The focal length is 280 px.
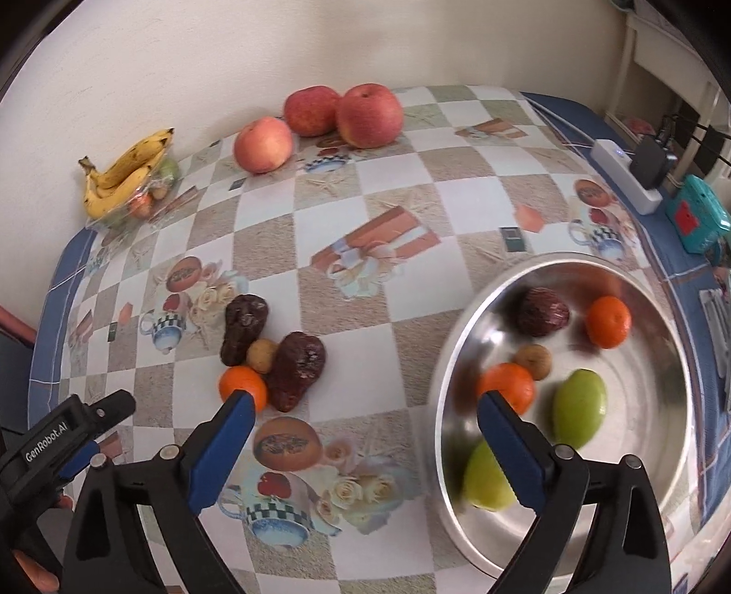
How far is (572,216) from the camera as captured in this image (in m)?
0.212

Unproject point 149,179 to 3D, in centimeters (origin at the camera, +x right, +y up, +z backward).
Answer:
(-30.3, 17.3, -28.9)

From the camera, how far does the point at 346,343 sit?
198mm

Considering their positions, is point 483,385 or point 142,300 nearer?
point 483,385

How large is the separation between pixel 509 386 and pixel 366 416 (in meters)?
0.093

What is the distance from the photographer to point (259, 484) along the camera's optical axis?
0.158 m

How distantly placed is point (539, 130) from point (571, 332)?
296 mm

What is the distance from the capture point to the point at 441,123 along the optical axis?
1.012ft

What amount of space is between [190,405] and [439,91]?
1.625 feet

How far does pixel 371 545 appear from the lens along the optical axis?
132 mm

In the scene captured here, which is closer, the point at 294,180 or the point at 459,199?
the point at 459,199

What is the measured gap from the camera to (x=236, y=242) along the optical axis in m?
0.254

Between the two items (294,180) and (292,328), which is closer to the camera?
(292,328)

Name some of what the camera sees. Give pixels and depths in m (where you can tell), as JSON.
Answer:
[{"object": "date", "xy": [542, 313], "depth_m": 0.156}, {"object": "tangerine", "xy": [241, 387]}, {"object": "white power strip", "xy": [628, 177]}, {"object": "teal box", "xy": [699, 221]}, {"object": "steel bowl", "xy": [642, 366]}, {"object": "small brown fruit", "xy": [262, 354], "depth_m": 0.179}]

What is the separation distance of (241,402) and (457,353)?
116 mm

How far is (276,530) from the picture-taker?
14.0 cm

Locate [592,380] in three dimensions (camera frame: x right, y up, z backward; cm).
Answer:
(13.9, -4.8, -12.7)

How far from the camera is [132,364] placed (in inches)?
8.60
